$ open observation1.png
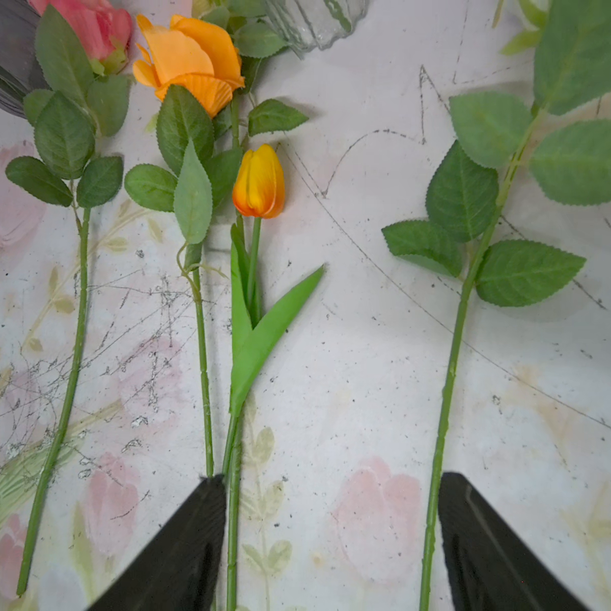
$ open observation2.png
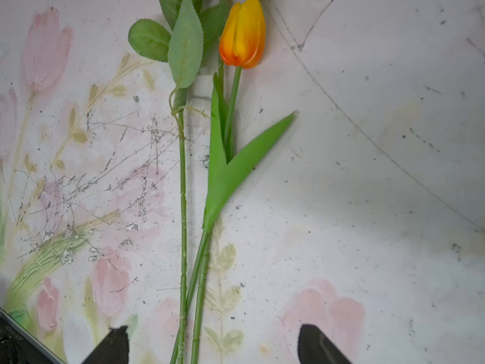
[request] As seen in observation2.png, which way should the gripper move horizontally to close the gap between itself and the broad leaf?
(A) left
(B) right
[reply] A
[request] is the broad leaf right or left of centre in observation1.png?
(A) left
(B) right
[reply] B
